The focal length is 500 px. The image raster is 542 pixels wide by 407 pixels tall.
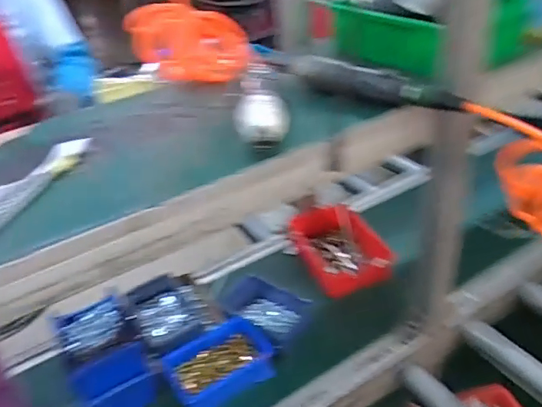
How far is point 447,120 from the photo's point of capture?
614mm

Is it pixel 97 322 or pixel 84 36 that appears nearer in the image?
pixel 97 322

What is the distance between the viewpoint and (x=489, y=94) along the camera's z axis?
24.99 inches

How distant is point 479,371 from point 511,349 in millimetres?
130

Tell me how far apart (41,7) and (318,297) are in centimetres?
101.8

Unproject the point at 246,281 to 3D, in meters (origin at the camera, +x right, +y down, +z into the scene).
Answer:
(-0.043, 0.138, 0.884)

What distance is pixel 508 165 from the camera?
57.4 cm

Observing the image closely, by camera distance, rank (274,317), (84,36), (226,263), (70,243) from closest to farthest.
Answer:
1. (70,243)
2. (274,317)
3. (226,263)
4. (84,36)

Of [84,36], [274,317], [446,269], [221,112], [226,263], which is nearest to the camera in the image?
[221,112]

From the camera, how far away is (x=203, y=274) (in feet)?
3.195

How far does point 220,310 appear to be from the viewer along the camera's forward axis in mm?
878

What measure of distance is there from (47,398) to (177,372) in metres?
0.192

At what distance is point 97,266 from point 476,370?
0.773 m

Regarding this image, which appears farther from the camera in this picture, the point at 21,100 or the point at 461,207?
the point at 21,100

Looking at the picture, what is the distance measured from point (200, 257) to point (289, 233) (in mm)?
190

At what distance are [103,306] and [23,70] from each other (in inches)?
32.63

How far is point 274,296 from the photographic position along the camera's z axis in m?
0.872

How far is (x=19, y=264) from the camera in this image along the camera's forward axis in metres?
0.434

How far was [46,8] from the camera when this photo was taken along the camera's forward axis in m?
1.282

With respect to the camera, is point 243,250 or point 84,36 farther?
point 84,36

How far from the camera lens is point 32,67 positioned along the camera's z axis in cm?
132.5

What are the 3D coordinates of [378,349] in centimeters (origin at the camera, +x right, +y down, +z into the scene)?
(17.5, 23.6, 81.2)

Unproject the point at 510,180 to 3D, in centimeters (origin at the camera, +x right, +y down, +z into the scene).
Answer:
(27.2, -2.7, 56.9)
